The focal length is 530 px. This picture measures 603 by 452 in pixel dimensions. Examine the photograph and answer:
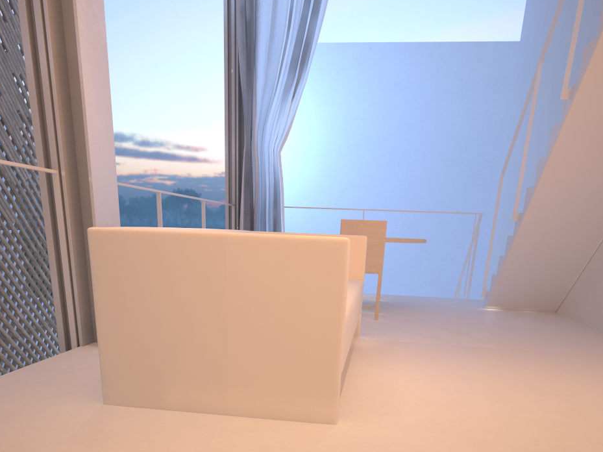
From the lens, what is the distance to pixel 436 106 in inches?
371

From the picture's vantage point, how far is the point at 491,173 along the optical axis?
9283 millimetres

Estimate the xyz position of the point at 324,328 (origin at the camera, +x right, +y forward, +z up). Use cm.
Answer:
(4, 100, -18)

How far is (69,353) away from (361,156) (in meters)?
8.34

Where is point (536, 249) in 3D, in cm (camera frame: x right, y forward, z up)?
(106, 257, -11)

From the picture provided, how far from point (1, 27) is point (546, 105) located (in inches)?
142

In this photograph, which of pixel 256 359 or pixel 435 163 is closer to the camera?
pixel 256 359

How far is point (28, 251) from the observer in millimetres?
4234

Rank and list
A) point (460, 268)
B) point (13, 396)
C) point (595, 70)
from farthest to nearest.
point (460, 268), point (595, 70), point (13, 396)

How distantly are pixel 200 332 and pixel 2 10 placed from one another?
4065 mm

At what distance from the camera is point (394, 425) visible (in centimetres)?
100

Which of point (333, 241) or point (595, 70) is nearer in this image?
point (333, 241)

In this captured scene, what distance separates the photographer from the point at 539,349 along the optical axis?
6.12ft

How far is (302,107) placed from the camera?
9732 mm

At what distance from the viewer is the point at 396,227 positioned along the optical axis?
9472 millimetres

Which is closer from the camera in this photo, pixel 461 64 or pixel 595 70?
pixel 595 70

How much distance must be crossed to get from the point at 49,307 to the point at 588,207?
3.91 m

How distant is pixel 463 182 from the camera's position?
9.34 m

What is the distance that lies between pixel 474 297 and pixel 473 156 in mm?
2145

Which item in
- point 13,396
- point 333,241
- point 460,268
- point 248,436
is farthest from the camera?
point 460,268

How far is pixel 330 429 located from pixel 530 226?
1803 millimetres

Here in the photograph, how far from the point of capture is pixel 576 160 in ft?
7.22

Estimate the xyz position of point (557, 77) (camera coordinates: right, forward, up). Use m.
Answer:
(1.53, 3.78, 0.82)
